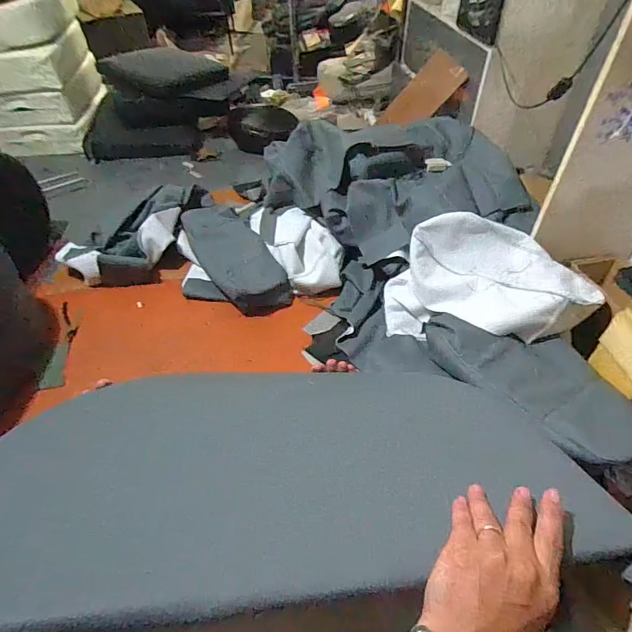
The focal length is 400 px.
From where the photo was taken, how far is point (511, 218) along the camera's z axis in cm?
104.9

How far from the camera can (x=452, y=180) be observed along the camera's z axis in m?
1.064

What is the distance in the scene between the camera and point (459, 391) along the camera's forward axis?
0.779 meters

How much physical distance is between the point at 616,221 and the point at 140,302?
1225mm

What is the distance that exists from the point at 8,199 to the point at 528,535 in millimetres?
1390

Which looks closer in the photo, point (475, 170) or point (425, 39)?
point (475, 170)

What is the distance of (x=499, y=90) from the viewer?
44.52 inches

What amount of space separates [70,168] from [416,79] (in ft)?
4.242

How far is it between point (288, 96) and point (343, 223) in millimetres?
1305

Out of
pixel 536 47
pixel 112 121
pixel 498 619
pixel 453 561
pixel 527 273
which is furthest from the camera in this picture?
pixel 112 121

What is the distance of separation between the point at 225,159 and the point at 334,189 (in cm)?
74.5

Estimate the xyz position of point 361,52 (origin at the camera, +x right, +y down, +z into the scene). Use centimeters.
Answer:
(21.6, -125.7, 190.2)

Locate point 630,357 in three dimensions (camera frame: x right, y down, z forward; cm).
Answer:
(58.6, 7.7, 74.5)

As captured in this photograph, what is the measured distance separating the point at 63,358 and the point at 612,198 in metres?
1.334

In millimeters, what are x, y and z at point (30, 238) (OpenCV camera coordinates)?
(-832, -225, 1161)

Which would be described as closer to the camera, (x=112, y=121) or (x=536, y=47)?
(x=536, y=47)

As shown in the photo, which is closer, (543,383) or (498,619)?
(498,619)

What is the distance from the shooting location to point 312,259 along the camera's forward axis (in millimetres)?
1125

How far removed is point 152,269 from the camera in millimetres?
1150

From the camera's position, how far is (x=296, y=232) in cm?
115.2

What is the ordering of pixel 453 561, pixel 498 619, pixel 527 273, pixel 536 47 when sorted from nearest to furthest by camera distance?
pixel 498 619, pixel 453 561, pixel 527 273, pixel 536 47

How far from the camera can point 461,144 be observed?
1.174 meters

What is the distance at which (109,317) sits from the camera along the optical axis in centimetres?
106.8
